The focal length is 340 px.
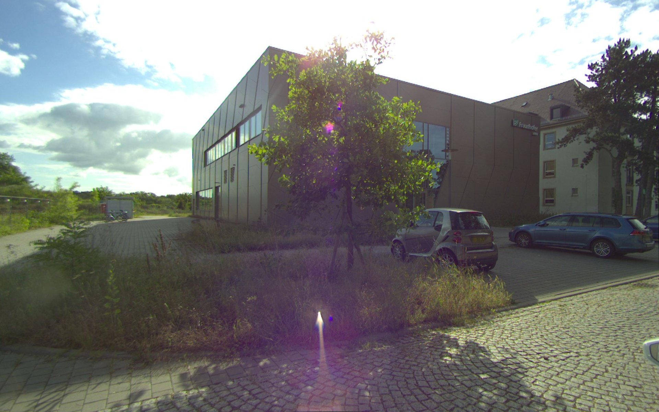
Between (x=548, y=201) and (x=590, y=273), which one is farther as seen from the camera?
(x=548, y=201)

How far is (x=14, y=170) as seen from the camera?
2406 inches

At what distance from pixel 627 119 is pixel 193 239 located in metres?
48.6

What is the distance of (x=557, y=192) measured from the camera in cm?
4217

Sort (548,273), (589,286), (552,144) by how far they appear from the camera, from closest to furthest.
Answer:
(589,286) → (548,273) → (552,144)

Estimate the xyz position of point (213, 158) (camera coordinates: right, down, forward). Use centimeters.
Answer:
(-1111, -450, 3173)

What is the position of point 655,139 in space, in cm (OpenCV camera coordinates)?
(3168, -647, 3310)

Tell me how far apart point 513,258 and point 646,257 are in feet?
15.9

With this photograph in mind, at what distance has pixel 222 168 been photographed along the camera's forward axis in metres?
28.3

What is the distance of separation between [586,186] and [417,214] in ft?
143

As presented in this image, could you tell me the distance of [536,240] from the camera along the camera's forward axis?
13.3 metres

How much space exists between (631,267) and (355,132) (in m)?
8.68

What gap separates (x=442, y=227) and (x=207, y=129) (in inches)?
1260

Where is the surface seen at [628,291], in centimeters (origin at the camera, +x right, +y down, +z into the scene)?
(567, 153, 647)

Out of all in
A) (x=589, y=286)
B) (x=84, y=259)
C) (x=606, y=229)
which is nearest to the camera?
(x=84, y=259)

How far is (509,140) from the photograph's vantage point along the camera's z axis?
30.9m

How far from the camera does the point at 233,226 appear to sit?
13.2m

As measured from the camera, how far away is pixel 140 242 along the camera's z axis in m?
11.7

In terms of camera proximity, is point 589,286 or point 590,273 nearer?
point 589,286

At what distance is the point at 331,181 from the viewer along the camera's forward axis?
6043 mm

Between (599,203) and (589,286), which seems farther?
(599,203)

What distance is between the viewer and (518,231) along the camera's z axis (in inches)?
548

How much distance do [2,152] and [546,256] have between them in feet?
309
